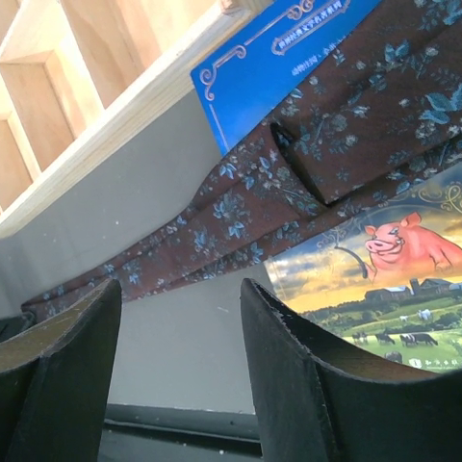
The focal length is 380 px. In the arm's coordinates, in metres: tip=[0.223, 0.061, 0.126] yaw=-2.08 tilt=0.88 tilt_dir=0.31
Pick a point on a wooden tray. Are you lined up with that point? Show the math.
Wooden tray: pixel (32, 89)
Spot straight below the gripper: (277, 238)
Gap right in the image ~ -0.259 m
Gap up in the image ~ 0.084 m
Image right, in the arm's axes = (cos(yaw), sin(yaw)) = (cos(-2.08), sin(-2.08)) = (-0.487, -0.873)
Image up, in the arm's axes = (-sin(yaw), cos(yaw)) = (0.873, -0.487)
Move = gap right * image right + gap up * image up = -0.259 * (-0.487, -0.873) + 0.084 * (0.873, -0.487) = (0.199, 0.185) m
Goal = tip + move = (0.223, 0.061) + (0.199, 0.185) = (0.422, 0.246) m
Distance to move = sqrt(0.199**2 + 0.185**2) = 0.272 m
Lined up (within 0.02 m)? 0.272 >= 0.02, so no
